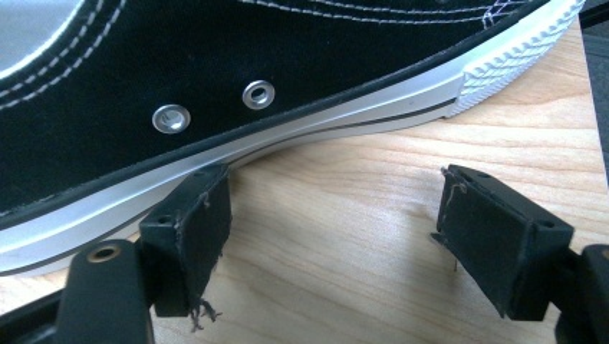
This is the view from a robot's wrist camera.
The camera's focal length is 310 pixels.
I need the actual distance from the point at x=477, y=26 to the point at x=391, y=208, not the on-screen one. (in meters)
Somewhere around 0.065 m.
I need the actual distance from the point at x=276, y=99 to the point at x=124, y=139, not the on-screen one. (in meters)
Somewhere around 0.038 m.
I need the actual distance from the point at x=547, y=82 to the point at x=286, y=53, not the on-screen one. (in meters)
Somewhere around 0.127 m.
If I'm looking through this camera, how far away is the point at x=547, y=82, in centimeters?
Roughly 13.6 cm from the viewpoint.
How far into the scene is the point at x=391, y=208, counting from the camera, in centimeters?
Maybe 10.9 cm.
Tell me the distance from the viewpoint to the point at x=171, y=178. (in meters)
Its depth is about 0.080 m.
